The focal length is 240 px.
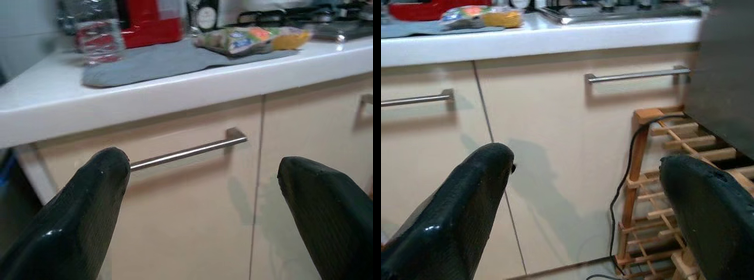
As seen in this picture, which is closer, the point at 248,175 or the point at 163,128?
the point at 163,128

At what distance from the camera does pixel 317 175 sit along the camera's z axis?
0.08 meters

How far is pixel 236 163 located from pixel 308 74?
0.15 m

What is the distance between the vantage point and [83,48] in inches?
12.57

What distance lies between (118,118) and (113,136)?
0.03 meters

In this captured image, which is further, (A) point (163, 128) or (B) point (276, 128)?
(B) point (276, 128)

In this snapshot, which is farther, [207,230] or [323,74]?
[207,230]

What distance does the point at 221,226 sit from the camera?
404mm

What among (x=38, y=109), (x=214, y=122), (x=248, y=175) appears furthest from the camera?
(x=248, y=175)

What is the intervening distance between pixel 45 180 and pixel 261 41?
302 mm

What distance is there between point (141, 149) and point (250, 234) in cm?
29.6

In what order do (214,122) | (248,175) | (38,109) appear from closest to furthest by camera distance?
(38,109) < (214,122) < (248,175)

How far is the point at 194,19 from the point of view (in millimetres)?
629

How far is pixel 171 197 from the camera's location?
33.0 cm

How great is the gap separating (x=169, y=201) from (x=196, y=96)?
0.509 feet

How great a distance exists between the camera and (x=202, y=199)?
1.166ft

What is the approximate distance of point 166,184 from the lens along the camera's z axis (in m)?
0.32

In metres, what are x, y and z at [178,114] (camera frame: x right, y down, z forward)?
(-0.012, -0.029, 0.270)

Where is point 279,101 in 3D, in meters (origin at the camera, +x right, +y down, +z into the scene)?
(0.122, -0.052, 0.318)

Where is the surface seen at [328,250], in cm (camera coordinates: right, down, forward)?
(4.1, 3.2, 6.9)

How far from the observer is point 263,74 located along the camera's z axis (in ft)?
0.91

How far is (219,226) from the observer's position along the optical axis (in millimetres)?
403

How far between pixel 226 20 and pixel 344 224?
0.69 metres
